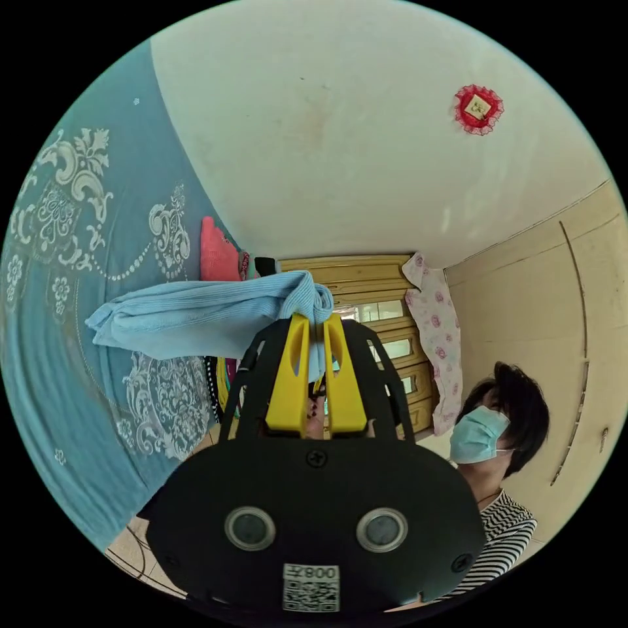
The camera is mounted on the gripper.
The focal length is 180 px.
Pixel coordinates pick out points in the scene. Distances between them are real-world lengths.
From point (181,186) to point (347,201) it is 1.043 m.
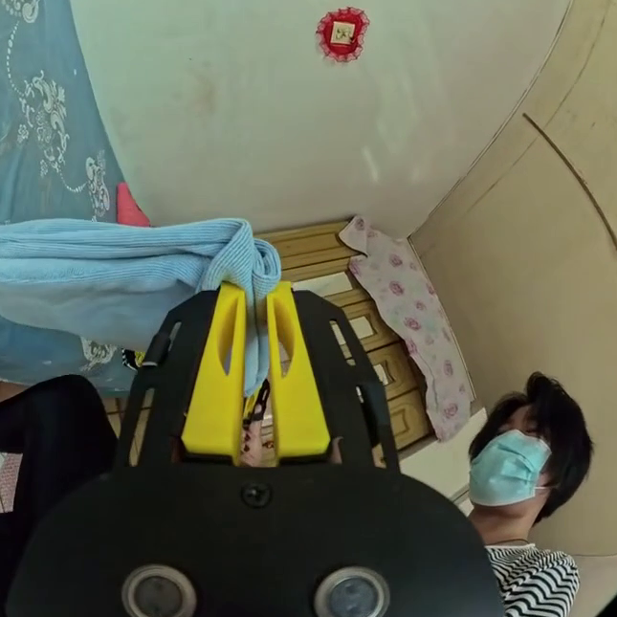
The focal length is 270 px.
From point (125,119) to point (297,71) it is 1.015 m.
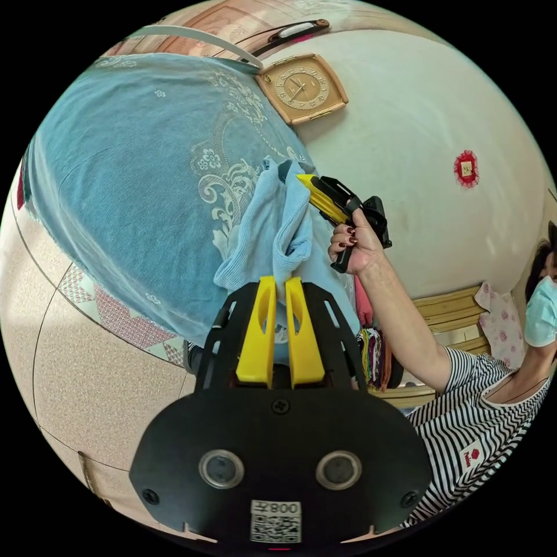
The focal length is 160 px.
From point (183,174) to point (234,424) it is 0.309 m.
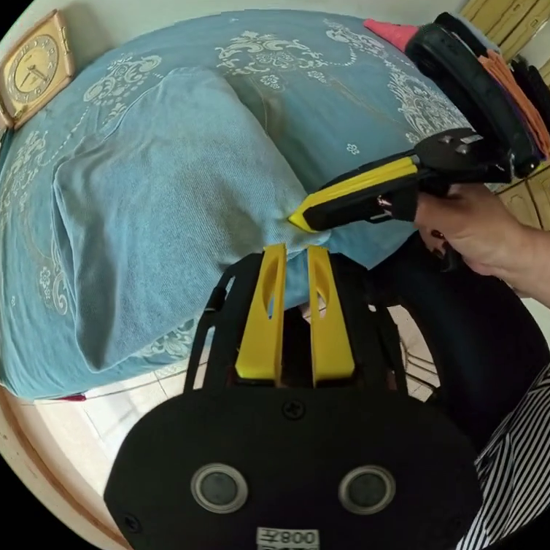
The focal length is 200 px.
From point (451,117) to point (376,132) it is 0.499 m.
